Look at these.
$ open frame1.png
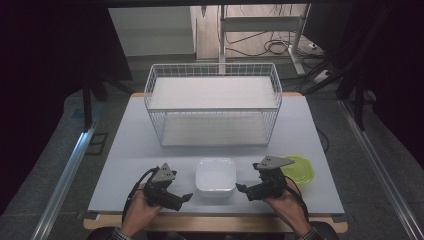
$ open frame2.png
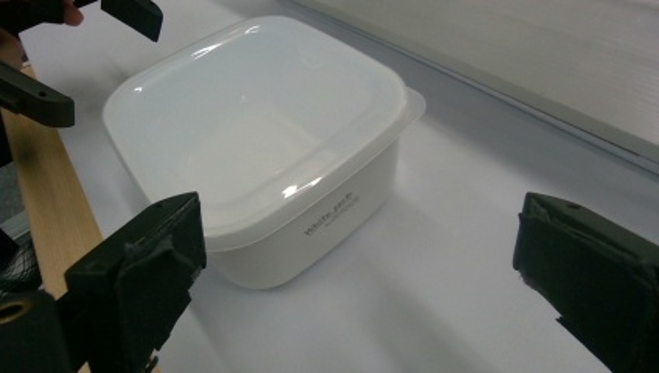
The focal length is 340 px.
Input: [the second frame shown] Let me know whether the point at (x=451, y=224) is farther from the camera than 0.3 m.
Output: No
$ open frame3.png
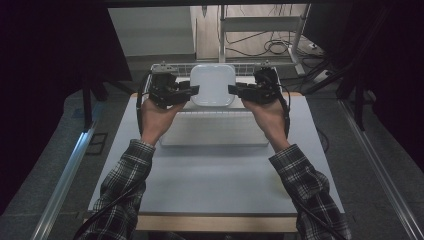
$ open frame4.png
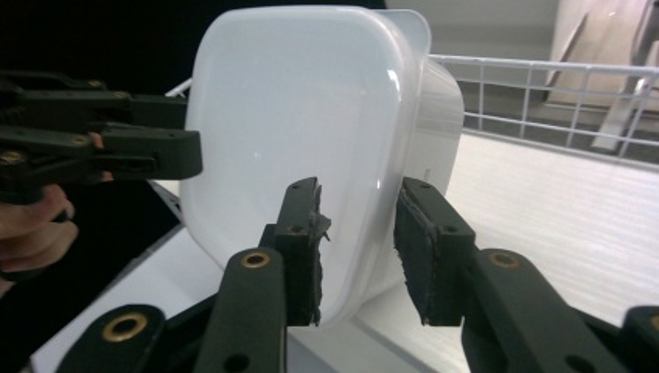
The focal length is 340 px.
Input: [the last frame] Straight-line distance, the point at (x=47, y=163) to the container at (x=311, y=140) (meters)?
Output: 0.108
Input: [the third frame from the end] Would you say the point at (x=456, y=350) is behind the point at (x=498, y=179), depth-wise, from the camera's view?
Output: No
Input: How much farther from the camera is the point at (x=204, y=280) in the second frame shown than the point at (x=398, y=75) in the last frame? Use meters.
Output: 0.069
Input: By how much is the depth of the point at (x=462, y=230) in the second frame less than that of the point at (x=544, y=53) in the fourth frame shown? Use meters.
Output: 1.196
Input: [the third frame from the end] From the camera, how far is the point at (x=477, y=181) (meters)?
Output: 0.185
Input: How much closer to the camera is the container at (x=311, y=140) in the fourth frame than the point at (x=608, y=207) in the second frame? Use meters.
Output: 0.030
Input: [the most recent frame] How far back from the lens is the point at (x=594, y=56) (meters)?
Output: 1.649
